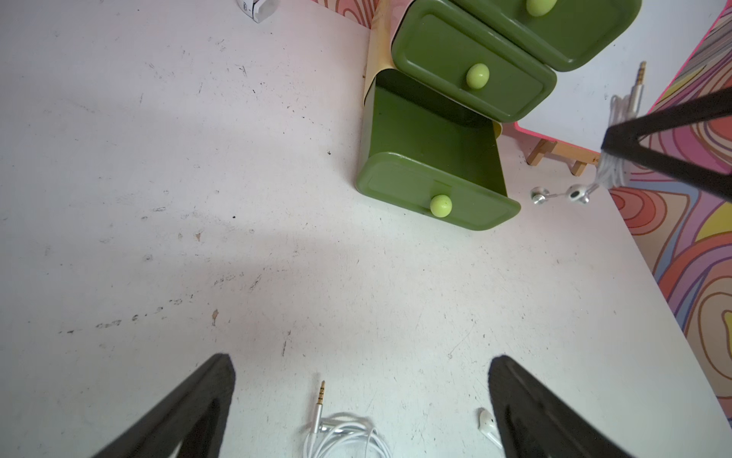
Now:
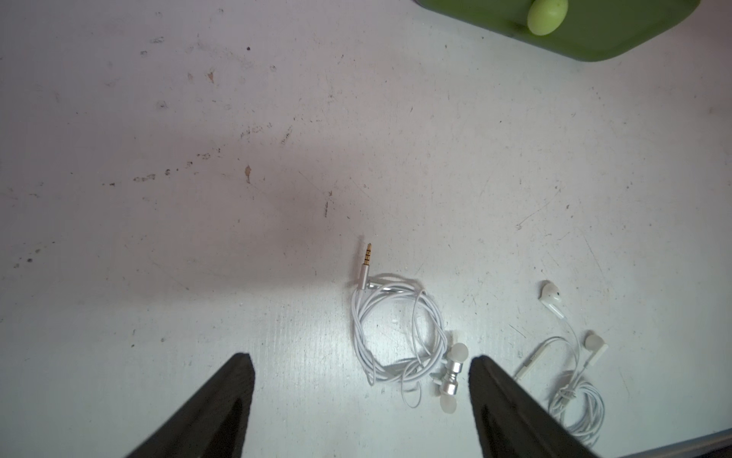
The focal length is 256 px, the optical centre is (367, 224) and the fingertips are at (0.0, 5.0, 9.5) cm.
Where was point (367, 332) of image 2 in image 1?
out of view
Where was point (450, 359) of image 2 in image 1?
out of view
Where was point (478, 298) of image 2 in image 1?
[425, 433]
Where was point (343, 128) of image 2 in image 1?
[304, 276]
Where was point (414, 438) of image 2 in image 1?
out of view
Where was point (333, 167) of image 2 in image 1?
[293, 309]
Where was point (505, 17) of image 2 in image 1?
[417, 204]
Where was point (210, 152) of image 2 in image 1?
[183, 297]
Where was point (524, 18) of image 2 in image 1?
[428, 205]
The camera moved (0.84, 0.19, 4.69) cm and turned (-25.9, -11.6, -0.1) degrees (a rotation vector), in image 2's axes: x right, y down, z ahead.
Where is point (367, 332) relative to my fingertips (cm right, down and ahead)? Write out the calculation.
Same point in image 1: out of view, so can't triangulate
Depth ≈ 18.8 cm
Right of the camera ≈ 0.0 cm
Down from the camera ≈ 7.4 cm
From the fingertips = (right, down, depth) - fingertips = (0.0, 7.4, 18.8) - (0.0, 5.0, 9.5) = (0.0, 2.4, 9.3) cm
Between the fingers? no
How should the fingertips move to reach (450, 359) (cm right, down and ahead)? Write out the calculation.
Same point in image 1: out of view, so can't triangulate
Depth ≈ 19.5 cm
Right of the camera ≈ 6.3 cm
Down from the camera ≈ 9.6 cm
From the fingertips = (right, down, depth) - fingertips = (6.3, 9.6, 19.5) - (0.0, 5.0, 9.5) = (6.3, 4.6, 10.0) cm
Between the fingers? no
